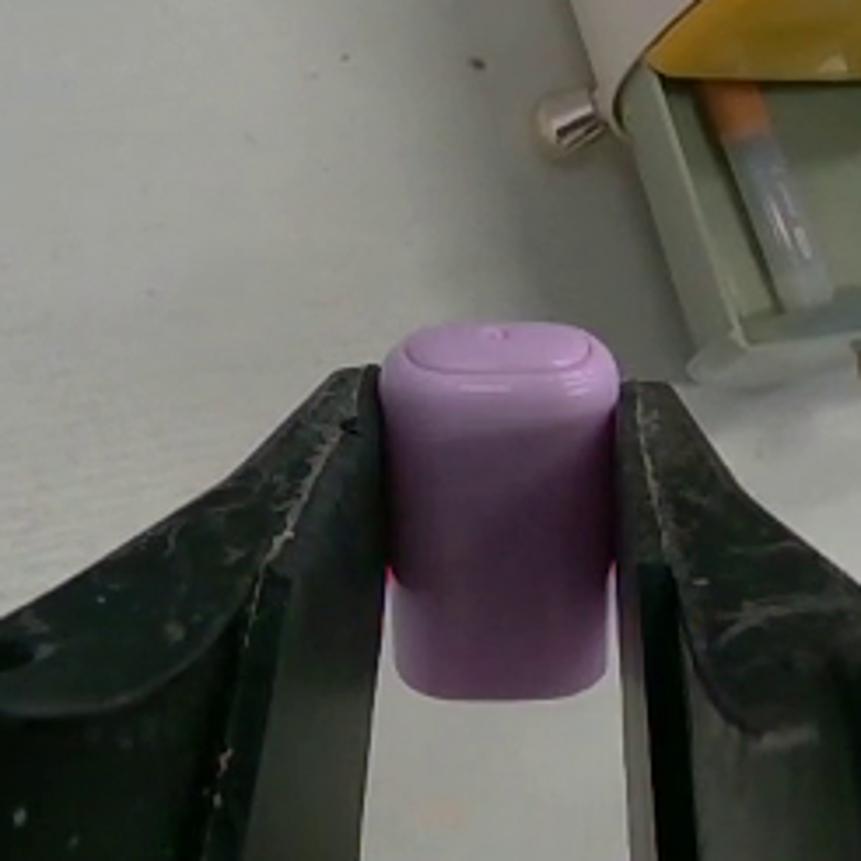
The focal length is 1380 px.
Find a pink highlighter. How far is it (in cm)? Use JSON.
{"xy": [498, 407], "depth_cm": 13.0}
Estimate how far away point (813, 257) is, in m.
0.521
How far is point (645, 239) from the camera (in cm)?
52.7
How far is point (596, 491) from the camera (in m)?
0.136
